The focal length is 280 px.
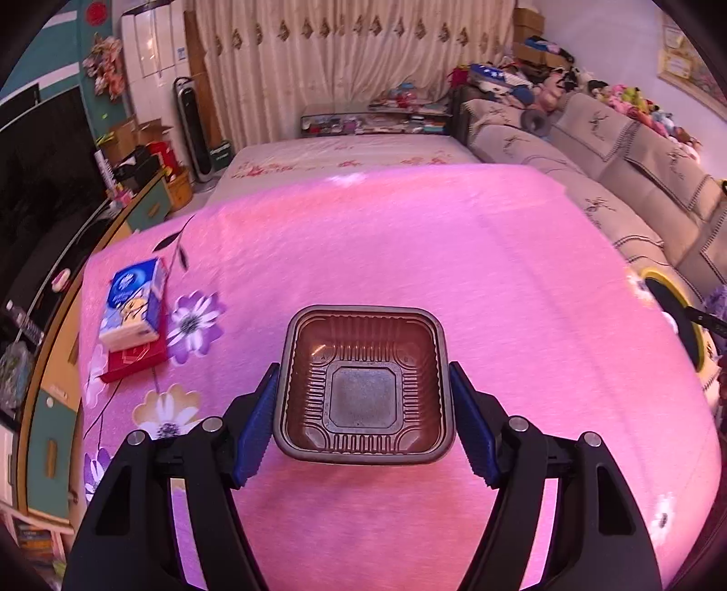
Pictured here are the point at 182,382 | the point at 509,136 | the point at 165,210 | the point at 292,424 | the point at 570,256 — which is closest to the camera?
the point at 292,424

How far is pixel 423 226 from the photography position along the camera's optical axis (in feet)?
0.750

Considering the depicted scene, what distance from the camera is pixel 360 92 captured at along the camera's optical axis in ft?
6.715

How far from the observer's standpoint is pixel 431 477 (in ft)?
0.366

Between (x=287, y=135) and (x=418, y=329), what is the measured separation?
2655 millimetres

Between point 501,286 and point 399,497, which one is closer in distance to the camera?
point 399,497

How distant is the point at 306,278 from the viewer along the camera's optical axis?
191 millimetres

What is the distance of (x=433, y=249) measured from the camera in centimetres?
21.1

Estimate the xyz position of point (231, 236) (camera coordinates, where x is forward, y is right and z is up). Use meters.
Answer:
(0.211, -0.109, 0.053)

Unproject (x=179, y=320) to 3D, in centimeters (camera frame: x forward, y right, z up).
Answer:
(16.8, -12.9, -1.5)

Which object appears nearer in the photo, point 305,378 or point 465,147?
point 305,378

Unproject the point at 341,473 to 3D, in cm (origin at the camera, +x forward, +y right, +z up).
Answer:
(11.4, -0.9, -8.2)

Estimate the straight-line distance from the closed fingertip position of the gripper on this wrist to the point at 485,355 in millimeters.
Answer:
78

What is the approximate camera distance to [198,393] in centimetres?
13.6

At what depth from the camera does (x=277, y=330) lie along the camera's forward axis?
165mm

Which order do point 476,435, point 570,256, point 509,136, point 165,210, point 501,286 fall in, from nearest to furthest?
point 476,435
point 501,286
point 570,256
point 509,136
point 165,210

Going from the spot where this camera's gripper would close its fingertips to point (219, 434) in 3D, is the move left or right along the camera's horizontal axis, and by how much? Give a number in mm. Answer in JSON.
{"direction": "left", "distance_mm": 40}

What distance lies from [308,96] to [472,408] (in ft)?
9.024

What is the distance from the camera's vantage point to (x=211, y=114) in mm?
1779

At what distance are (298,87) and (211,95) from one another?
2.632 ft

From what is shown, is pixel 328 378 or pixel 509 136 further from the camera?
pixel 509 136

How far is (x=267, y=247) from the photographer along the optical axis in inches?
8.25

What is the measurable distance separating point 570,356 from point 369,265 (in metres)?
0.160

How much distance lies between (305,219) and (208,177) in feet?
7.151

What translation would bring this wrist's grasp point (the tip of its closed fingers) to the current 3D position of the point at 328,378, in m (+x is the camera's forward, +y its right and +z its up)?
(-0.020, -0.013, 0.002)

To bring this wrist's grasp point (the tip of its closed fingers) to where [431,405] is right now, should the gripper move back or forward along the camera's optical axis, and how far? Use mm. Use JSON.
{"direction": "back", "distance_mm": 33}

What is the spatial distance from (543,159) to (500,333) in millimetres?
1495
